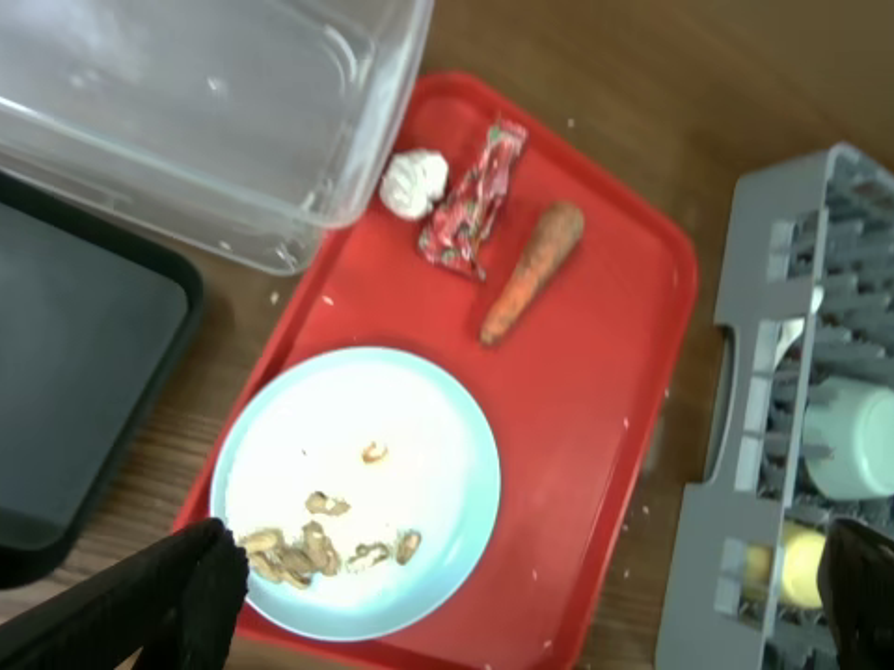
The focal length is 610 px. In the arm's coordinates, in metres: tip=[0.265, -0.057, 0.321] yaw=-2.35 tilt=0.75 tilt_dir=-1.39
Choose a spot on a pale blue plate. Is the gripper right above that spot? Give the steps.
Pale blue plate: at (401, 384)
Spot straight below the gripper: (287, 449)
Error right in the image ≈ 0.070 m
Error up in the image ≈ 0.044 m
Image right, in the arm's axes = (cos(yaw), sin(yaw)) = (cos(-2.35), sin(-2.35)) = (-0.703, -0.711)
Image up, in the arm's axes = (-sin(yaw), cos(yaw)) = (0.711, -0.703)
Move = error right · image right + error up · image up = 0.070 · (-0.703, -0.711) + 0.044 · (0.711, -0.703) = (-0.018, -0.081) m
New position = tip + move = (0.265, -0.057) + (-0.018, -0.081) = (0.247, -0.138) m
Length of the move = √((-0.018)² + (-0.081)²) = 0.083 m
Lined up (within 0.02 m)? 0.083 ≥ 0.02, so no
